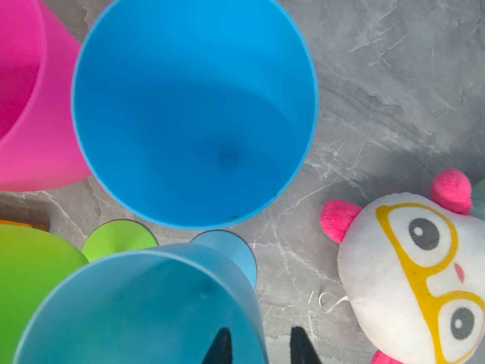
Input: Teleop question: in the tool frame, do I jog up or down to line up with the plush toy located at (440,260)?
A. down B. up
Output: A
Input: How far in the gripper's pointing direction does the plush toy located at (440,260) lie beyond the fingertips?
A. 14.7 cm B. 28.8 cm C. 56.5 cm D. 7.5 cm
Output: D
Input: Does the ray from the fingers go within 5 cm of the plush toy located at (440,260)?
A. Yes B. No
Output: B
